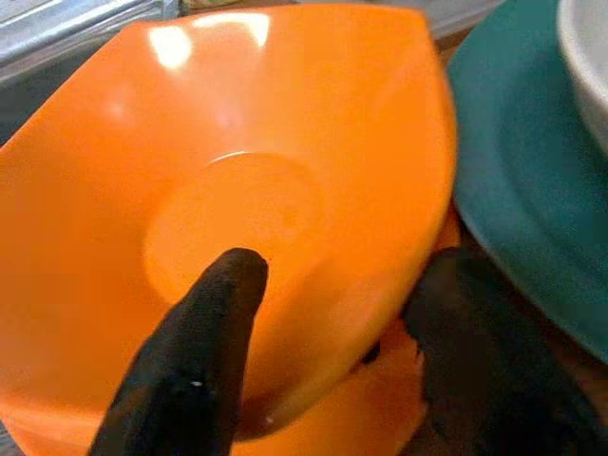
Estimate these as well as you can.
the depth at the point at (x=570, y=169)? Its depth is about 0.139 meters.
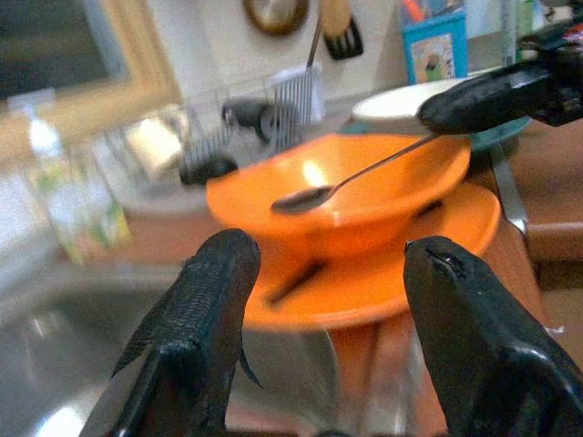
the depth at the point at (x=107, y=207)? Its depth is about 0.429 meters.
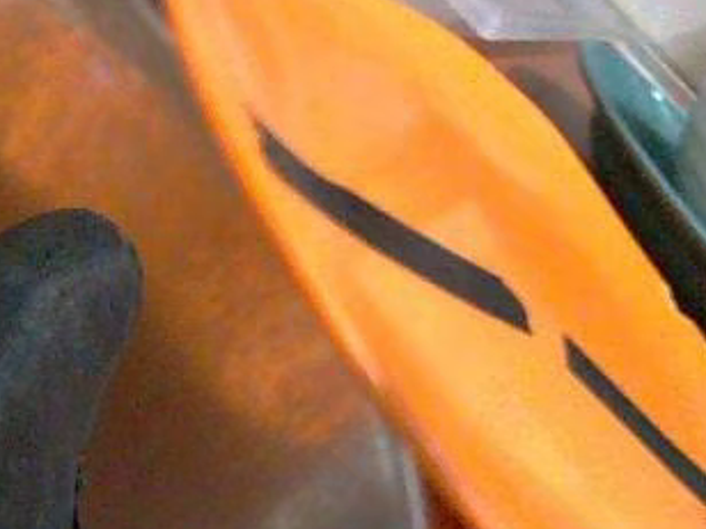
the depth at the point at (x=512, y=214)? Its depth is about 0.266 meters.
